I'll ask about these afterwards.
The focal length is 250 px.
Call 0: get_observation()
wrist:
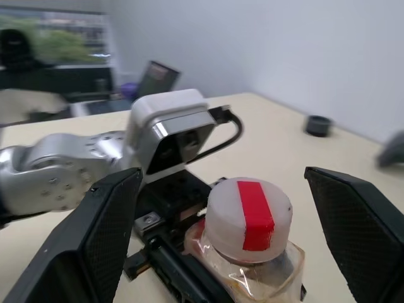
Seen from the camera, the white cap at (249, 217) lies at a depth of 4 in.
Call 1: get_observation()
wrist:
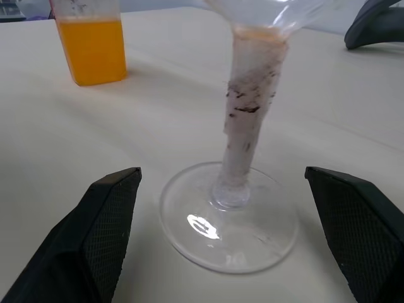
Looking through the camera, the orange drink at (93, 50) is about 9 in away.
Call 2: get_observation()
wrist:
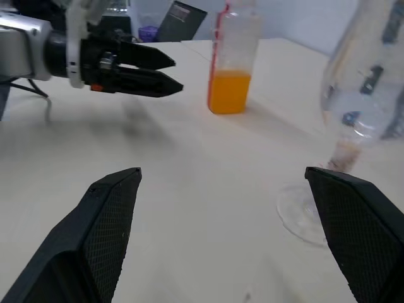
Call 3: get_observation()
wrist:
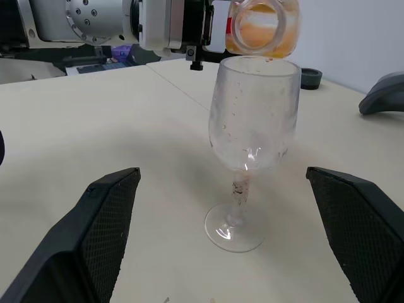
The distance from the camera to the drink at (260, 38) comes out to 7 in.
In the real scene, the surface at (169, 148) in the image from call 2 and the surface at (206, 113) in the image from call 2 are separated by 4 in, point to point.
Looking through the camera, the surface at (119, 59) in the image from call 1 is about 10 in away.
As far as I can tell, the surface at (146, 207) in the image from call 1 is 5 in from the camera.
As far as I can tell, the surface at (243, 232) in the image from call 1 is 4 in from the camera.
